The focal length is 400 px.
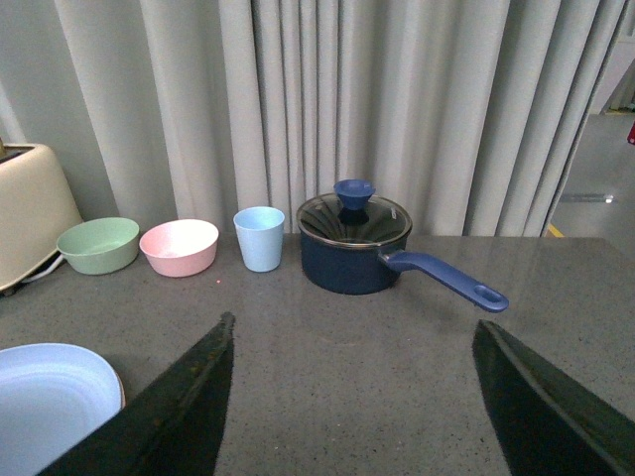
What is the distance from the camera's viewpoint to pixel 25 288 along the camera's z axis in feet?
1.868

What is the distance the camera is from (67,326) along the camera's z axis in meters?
0.499

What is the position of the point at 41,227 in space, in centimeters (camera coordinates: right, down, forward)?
(-41.6, -2.3, 58.8)

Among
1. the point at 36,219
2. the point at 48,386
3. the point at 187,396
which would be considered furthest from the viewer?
the point at 36,219

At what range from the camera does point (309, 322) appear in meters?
0.510

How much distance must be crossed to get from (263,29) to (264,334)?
0.408 m

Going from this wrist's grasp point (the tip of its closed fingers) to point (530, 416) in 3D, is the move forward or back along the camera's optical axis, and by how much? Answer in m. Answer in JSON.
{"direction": "back", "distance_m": 0.024}

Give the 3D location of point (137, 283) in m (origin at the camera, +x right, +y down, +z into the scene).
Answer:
(-0.266, 0.059, 0.579)

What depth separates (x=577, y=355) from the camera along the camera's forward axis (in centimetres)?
46.7

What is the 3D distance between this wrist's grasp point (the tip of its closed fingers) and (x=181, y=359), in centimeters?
4.1

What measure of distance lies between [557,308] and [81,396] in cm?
59.1

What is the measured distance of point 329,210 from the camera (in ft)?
1.972

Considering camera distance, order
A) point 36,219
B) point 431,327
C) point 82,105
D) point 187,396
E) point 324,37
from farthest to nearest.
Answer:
point 82,105 → point 36,219 → point 324,37 → point 431,327 → point 187,396

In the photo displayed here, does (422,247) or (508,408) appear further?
(422,247)

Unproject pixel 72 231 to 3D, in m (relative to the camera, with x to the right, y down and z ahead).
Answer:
(-0.393, -0.018, 0.629)

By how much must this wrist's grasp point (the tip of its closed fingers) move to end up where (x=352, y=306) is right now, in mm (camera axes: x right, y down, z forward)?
(39, 65, 439)

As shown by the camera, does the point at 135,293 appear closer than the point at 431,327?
No

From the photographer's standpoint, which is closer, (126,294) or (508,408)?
(508,408)

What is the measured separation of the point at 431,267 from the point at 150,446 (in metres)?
0.427

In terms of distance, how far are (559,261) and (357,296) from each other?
0.357 metres

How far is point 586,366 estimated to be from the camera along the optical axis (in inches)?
17.76

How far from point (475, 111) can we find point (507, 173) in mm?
129

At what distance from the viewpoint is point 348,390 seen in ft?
1.355

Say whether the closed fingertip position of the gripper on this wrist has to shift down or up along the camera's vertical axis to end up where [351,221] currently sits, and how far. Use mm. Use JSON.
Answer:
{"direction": "up", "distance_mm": 53}

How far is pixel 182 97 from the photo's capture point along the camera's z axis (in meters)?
0.586

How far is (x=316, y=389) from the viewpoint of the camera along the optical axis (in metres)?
0.414

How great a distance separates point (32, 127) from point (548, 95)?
80.4 centimetres
